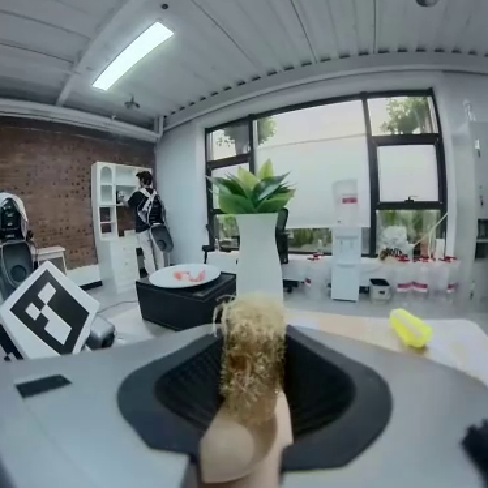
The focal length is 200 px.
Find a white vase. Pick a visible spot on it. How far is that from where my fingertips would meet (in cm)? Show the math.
Where the fingertips would meet: pixel (248, 321), depth: about 10.7 cm
White vase: pixel (259, 262), depth: about 35.1 cm
Ahead = object depth - fingertip depth = 35.1 - 10.7 = 24.4 cm
Right of the fingertips: about 0.3 cm
Down from the fingertips: about 0.8 cm
Straight-line distance = sqrt(ahead^2 + right^2 + down^2) = sqrt(24.4^2 + 0.3^2 + 0.8^2) = 24.4 cm
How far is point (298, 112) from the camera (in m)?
2.785
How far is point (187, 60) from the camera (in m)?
1.970
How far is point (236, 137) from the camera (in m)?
3.236
